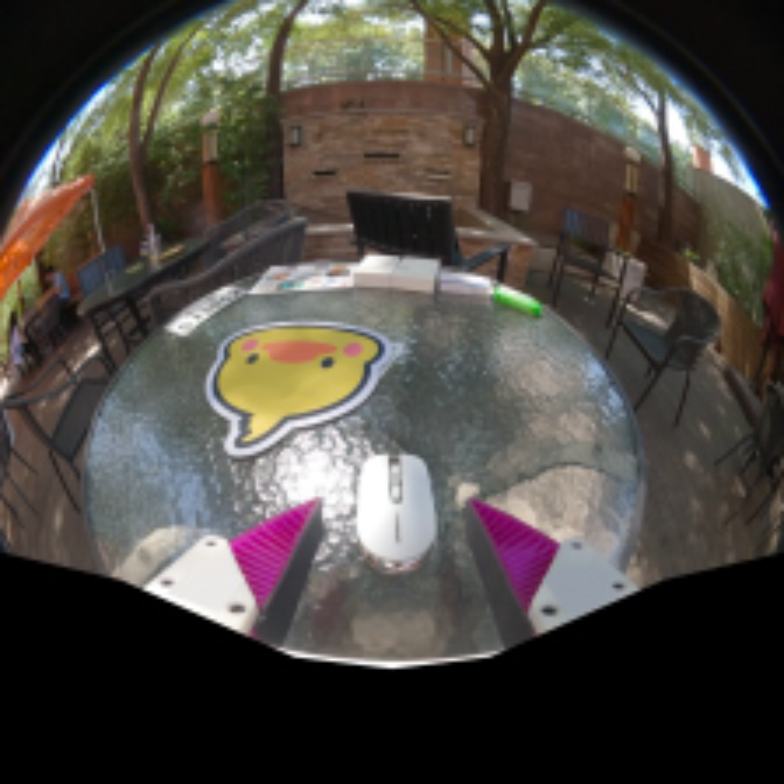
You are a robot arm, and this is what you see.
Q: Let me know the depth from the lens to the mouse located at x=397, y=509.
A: The camera's distance to the mouse located at x=397, y=509 comes out to 20.8 cm.
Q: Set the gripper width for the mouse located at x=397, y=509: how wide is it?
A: The mouse located at x=397, y=509 is approximately 5.3 cm in width.
